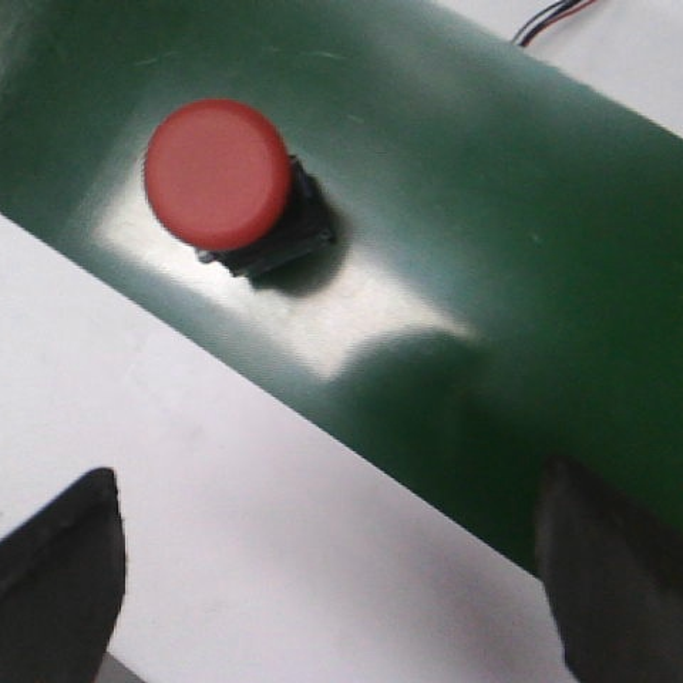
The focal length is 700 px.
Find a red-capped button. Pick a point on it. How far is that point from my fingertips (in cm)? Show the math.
Where the fingertips would meet: at (343, 517), depth ≈ 11.7 cm
Red-capped button: at (218, 177), depth ≈ 14.3 cm
Forward = object depth - fingertip depth = 14.3 - 11.7 = 2.6 cm
Right of the fingertips ≈ -2.5 cm
Down from the fingertips ≈ -6.2 cm
Distance = √(forward² + right² + down²) = √(2.6² + (-2.5)² + (-6.2)²) = 7.2 cm
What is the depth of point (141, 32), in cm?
25.8
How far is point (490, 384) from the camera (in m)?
0.238
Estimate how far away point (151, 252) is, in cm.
25.4
